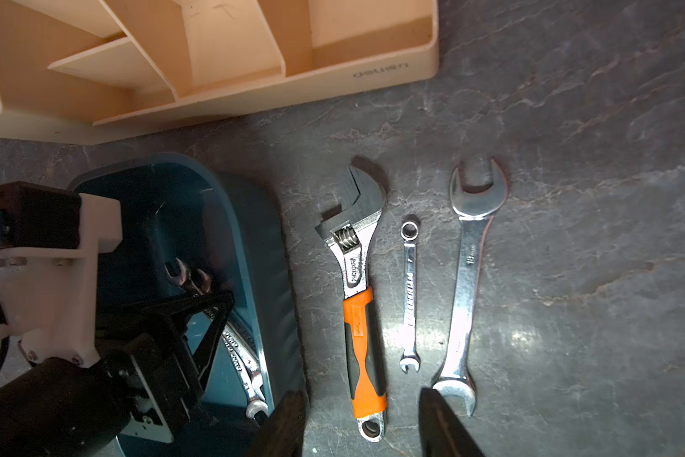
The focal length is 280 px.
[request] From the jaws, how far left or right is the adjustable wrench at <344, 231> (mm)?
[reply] Roughly 12 mm to the left for the adjustable wrench at <344, 231>.
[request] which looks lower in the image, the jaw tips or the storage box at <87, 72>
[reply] The jaw tips are lower in the image.
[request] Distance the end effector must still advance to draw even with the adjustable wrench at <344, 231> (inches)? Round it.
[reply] 5 in forward.
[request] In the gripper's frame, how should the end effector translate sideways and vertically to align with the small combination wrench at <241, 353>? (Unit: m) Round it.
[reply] In the end effector's frame, pointing the fingers straight at the small combination wrench at <241, 353> calls for a shift of 0.11 m to the left and 0.11 m down.
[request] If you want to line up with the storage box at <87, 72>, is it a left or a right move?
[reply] left
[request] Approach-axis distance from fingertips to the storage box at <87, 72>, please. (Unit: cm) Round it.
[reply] 16 cm in the pointing direction.
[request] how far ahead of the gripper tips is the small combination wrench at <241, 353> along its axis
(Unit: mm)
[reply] Close to 133 mm.
